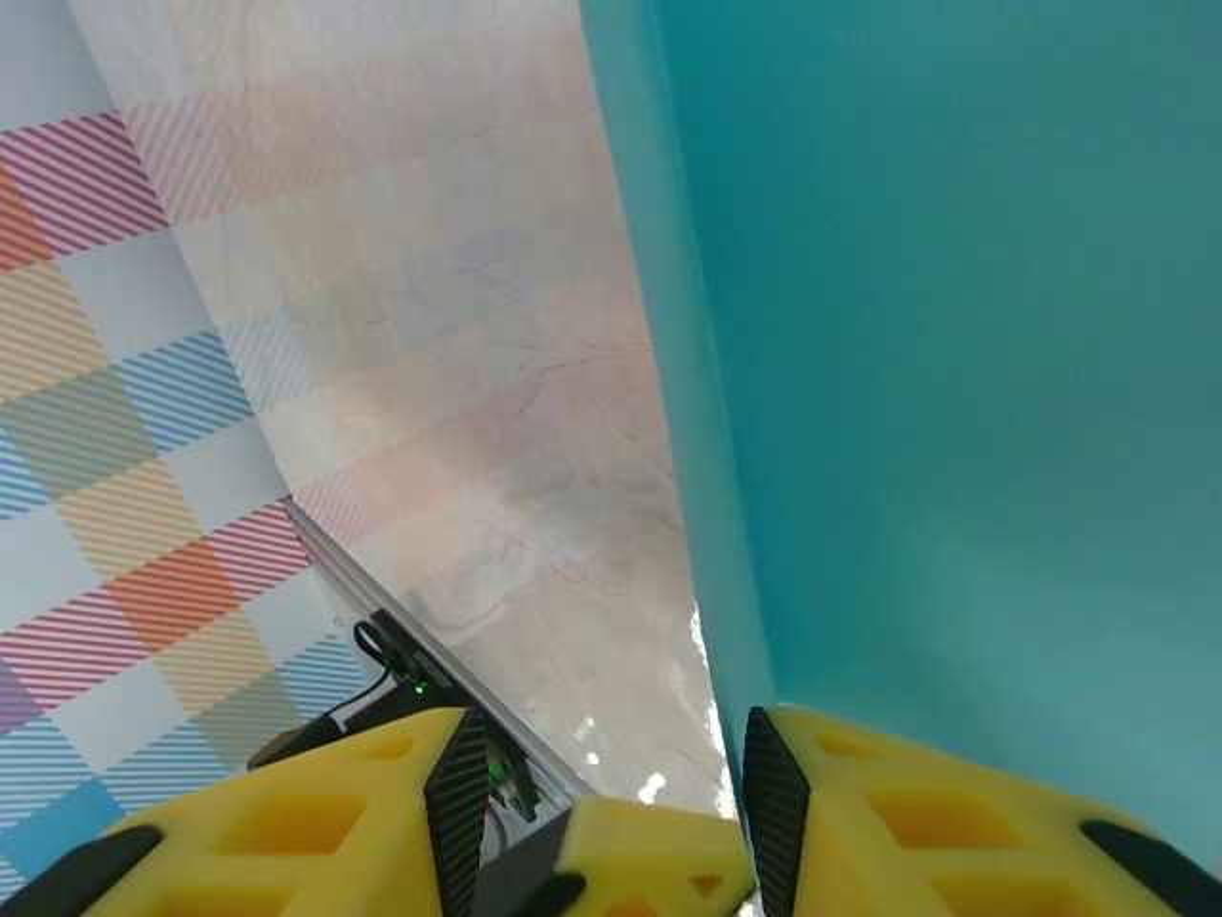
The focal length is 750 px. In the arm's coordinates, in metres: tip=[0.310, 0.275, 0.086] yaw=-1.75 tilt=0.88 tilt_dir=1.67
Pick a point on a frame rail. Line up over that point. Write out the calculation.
Frame rail: at (447, 658)
Where the gripper would land: (937, 482)
Offset right in the image ≈ -0.261 m
Offset up in the image ≈ -0.319 m
Image right, in the arm's axes = (cos(yaw), sin(yaw)) = (cos(-1.75), sin(-1.75)) = (-0.178, -0.984)
Image up, in the arm's axes = (-sin(yaw), cos(yaw)) = (0.984, -0.178)
Move = offset right × image right + offset up × image up = -0.261 × (-0.178, -0.984) + (-0.319) × (0.984, -0.178) = (-0.267, 0.314) m
Goal = tip + move = (0.310, 0.275) + (-0.267, 0.314) = (0.043, 0.589) m
Length of the move = √((-0.267)² + 0.314²) = 0.412 m
Lined up before moving (within 0.02 m)? 0.412 ≥ 0.02, so no
